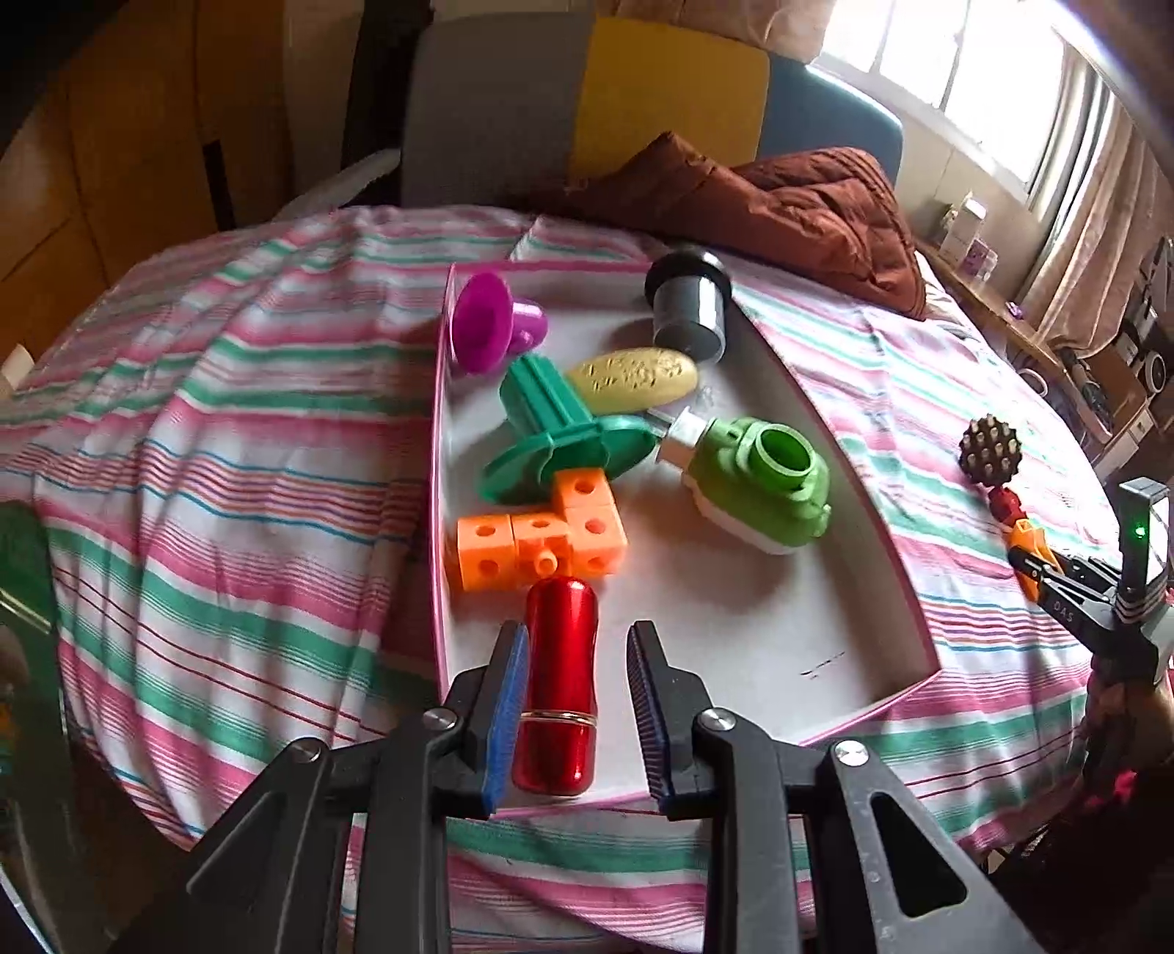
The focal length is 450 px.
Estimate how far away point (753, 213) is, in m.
0.34
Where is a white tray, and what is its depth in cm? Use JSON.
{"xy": [771, 646], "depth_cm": 16.4}
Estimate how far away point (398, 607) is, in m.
0.16
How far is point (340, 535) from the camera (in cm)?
17.3
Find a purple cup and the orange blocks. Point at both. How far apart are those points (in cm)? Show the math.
Purple cup: at (489, 331), depth: about 21.2 cm
Orange blocks: at (540, 540), depth: about 15.4 cm
Difference in the image plane: about 10.6 cm
Depth difference = 21.2 - 15.4 = 5.8 cm
Straight-line distance = sqrt(difference in the image plane^2 + depth difference^2) = sqrt(10.6^2 + 5.8^2) = 12.1 cm
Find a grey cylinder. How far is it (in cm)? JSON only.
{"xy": [690, 309], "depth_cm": 22.9}
